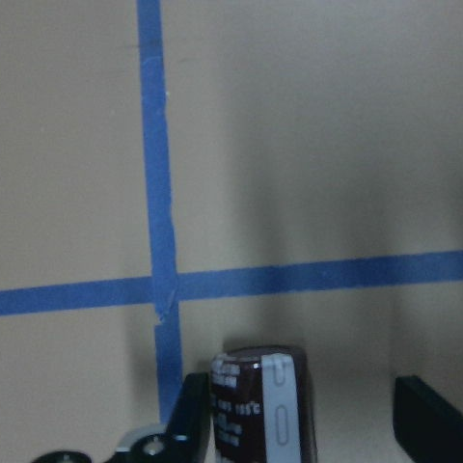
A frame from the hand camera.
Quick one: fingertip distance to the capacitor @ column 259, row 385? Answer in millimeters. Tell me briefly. Looks like 43 millimeters.
